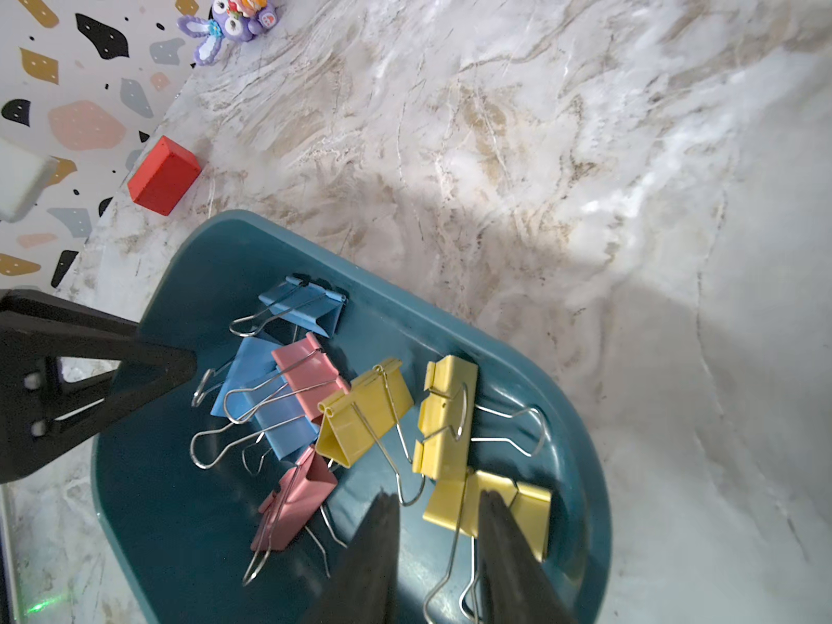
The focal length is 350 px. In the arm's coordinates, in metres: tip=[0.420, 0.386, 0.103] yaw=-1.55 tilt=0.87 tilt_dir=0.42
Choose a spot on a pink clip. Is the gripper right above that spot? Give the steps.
Pink clip: pixel (315, 369)
Going straight down, the gripper lands at: (509, 478)
Offset right in the image ≈ -0.108 m
Offset up in the image ≈ 0.051 m
Image right, in the arm's axes = (cos(yaw), sin(yaw)) = (cos(-1.55), sin(-1.55)) = (0.021, -1.000)
Image up, in the arm's axes = (-sin(yaw), cos(yaw)) = (1.000, 0.021)
Move = offset right × image right + offset up × image up = -0.108 × (0.021, -1.000) + 0.051 × (1.000, 0.021) = (0.049, 0.109) m
New position = tip + move = (0.420, 0.386) + (0.049, 0.109) = (0.469, 0.495) m
Length of the move = √(0.049² + 0.109²) = 0.120 m
Lined up (within 0.02 m)? 0.120 ≥ 0.02, so no
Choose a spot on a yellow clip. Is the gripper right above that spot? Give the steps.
Yellow clip: pixel (381, 397)
Going straight down, the gripper lands at: (509, 478)
Offset right in the image ≈ -0.054 m
Offset up in the image ≈ 0.034 m
Image right, in the arm's axes = (cos(yaw), sin(yaw)) = (cos(-1.55), sin(-1.55)) = (0.021, -1.000)
Image up, in the arm's axes = (-sin(yaw), cos(yaw)) = (1.000, 0.021)
Move = offset right × image right + offset up × image up = -0.054 × (0.021, -1.000) + 0.034 × (1.000, 0.021) = (0.033, 0.055) m
New position = tip + move = (0.420, 0.386) + (0.033, 0.055) = (0.453, 0.441) m
Length of the move = √(0.033² + 0.055²) = 0.064 m
Lined up (within 0.02 m)? 0.064 ≥ 0.02, so no
